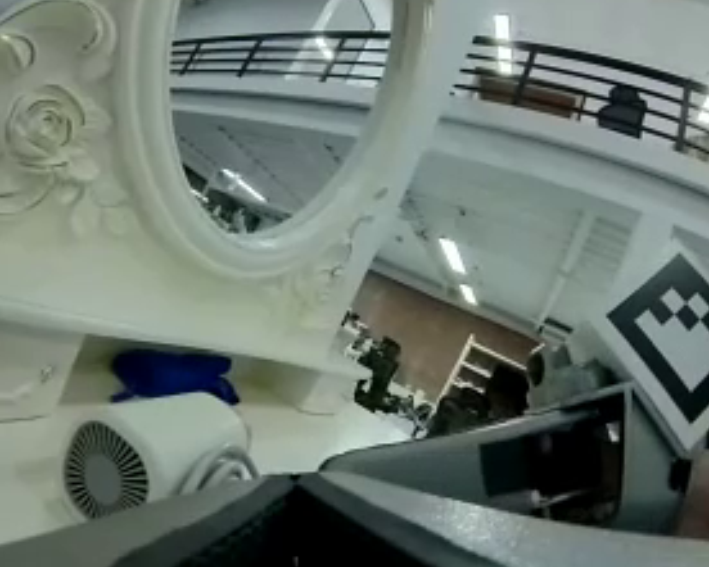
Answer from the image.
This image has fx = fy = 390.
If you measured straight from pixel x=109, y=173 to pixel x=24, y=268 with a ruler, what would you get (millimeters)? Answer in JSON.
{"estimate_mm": 114}
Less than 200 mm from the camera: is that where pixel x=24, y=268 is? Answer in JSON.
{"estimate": false}
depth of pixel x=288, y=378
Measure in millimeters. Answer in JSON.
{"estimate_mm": 573}
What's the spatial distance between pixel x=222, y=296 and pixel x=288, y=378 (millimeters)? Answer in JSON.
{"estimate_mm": 173}
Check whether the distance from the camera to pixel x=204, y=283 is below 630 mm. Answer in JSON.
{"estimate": true}
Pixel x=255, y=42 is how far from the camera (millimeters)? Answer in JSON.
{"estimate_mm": 4033}
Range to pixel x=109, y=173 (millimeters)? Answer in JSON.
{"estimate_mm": 300}
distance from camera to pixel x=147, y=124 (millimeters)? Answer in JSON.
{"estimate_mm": 301}
